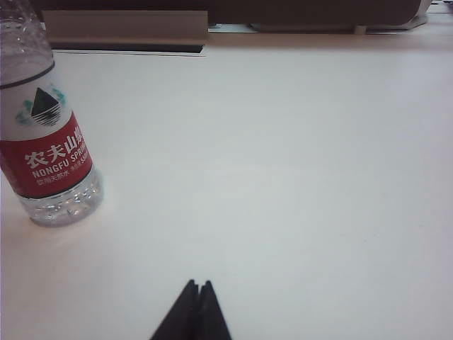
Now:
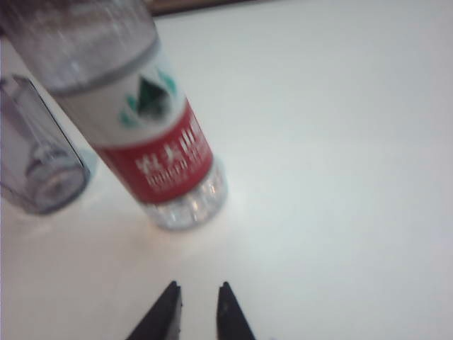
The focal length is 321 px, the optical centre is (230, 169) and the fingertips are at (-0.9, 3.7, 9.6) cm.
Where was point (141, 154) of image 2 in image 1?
[30, 149]
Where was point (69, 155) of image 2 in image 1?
out of view
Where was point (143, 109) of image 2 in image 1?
[37, 113]
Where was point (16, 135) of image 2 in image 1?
out of view
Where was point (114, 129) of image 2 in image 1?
[11, 127]
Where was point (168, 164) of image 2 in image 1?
[52, 160]
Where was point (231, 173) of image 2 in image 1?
[108, 182]
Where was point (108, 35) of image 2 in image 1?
[17, 55]
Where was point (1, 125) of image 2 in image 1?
out of view
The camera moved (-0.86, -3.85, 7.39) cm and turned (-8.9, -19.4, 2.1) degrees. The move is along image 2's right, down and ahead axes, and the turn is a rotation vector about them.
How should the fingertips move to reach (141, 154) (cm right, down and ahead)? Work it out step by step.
In image 1: (30, 149)
Lens distortion: small
Corrected for the turn = (30, 149) rotated by (8.9, 19.4, -2.1) degrees = (155, 108)
Parallax in y = 108 - 154 = -46 px
Pixels from centre = 108 - 169 = -61 px
Depth = (focal length · move down - pixels from centre · move ahead) / parallax = (321 · (-3.85) - (-61) · 7.39) / (-46) = (-1235.85 - (-450.79)) / (-46) = -785.06 / (-46) = 17.1 cm
Right of the camera = (x - centre x) · depth / focal length = (141 - 230) · 17.1 / 321 = -4.7 cm
Down from the camera = (y - centre y) · depth / focal length = (154 - 169) · 17.1 / 321 = -0.8 cm
From the fingertips = (right, down, depth) - fingertips = (-4.7, -0.8, 17.1) - (-0.9, 3.7, 9.6) = (-3.8, -4.5, 7.5) cm
Is that point where the fingertips would close? no
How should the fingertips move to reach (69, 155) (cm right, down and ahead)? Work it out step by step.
In image 1: out of view, so can't triangulate
Estimated depth ≈ 29.1 cm
Right of the camera = (x - centre x) · depth / focal length = (69 - 230) · 29.1 / 321 = -14.6 cm
Down from the camera = (y - centre y) · depth / focal length = (155 - 169) · 29.1 / 321 = -1.3 cm
From the fingertips = (right, down, depth) - fingertips = (-14.6, -1.3, 29.1) - (-0.9, 3.7, 9.6) = (-13.7, -5.0, 19.5) cm
Is that point where the fingertips would close? no
